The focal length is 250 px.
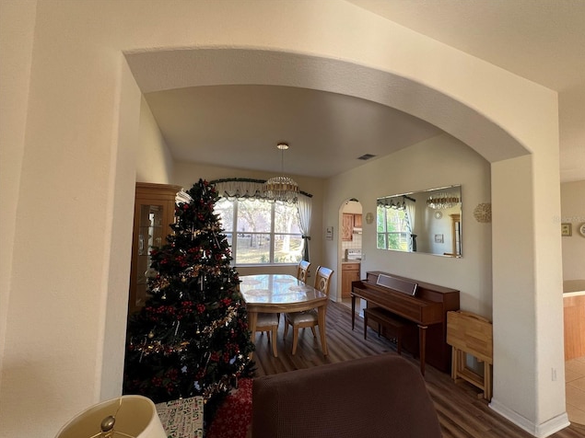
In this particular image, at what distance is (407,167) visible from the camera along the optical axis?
3464 mm

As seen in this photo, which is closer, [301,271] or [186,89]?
[186,89]

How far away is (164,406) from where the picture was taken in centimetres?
122

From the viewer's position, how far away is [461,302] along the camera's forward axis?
105 inches

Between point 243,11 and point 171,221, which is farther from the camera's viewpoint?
point 171,221

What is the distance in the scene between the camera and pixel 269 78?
4.41ft

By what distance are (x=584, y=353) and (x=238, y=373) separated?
14.2ft

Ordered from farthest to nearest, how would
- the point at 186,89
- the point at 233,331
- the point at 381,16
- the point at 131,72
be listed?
1. the point at 186,89
2. the point at 233,331
3. the point at 381,16
4. the point at 131,72

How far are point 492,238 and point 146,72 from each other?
2.80m

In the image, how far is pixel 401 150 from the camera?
357 cm

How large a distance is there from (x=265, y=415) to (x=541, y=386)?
2.25 meters

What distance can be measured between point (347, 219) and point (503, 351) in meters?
4.18

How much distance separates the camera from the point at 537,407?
181cm

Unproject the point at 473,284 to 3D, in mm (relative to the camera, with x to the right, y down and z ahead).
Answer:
(1879, 685, 2566)

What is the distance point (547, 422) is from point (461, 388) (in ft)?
1.94

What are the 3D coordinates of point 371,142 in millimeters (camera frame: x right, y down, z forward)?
(1063, -1034, 3310)

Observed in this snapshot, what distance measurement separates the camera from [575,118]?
98.3 inches

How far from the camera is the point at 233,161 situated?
4458 mm

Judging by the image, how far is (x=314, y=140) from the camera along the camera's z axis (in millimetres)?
3286

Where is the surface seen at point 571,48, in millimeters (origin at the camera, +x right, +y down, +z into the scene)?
(1774, -1087, 1565)

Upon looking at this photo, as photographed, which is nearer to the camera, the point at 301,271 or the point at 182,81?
the point at 182,81

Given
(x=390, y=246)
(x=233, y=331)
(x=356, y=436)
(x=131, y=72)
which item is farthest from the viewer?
(x=390, y=246)

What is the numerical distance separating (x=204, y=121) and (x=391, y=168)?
8.88 feet
